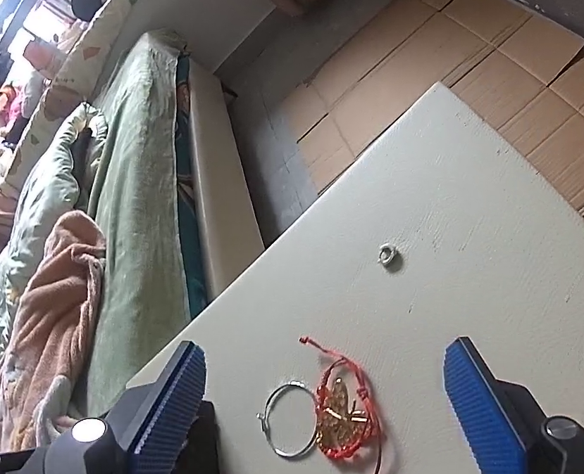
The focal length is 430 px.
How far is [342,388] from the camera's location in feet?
0.812

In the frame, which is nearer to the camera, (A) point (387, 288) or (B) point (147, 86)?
(A) point (387, 288)

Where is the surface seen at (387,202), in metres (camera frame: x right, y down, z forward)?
(0.062, -0.022, 0.279)

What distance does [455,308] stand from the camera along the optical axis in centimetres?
21.5

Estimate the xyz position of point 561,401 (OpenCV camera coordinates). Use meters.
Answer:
(0.117, 0.074, 0.154)

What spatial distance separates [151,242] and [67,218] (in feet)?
0.685

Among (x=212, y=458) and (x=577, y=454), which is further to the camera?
(x=212, y=458)

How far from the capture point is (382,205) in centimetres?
28.2

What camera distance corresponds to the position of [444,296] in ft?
0.732

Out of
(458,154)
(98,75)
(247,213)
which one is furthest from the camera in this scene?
(98,75)

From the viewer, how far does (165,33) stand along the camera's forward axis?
4.898ft

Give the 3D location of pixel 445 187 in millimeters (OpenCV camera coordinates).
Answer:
(92, -30, 248)

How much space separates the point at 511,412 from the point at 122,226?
714 millimetres

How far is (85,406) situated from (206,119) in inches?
35.77

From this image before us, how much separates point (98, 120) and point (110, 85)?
0.439 metres

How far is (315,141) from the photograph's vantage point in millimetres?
1173

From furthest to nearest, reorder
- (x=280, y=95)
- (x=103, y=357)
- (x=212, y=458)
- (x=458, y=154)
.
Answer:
(x=280, y=95) → (x=103, y=357) → (x=212, y=458) → (x=458, y=154)

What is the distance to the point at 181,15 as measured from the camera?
1521 millimetres

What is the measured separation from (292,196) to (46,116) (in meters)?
1.281

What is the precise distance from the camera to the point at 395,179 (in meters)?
0.281

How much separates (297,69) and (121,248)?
39.77 inches

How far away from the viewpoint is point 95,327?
61.2cm

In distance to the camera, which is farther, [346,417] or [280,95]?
[280,95]
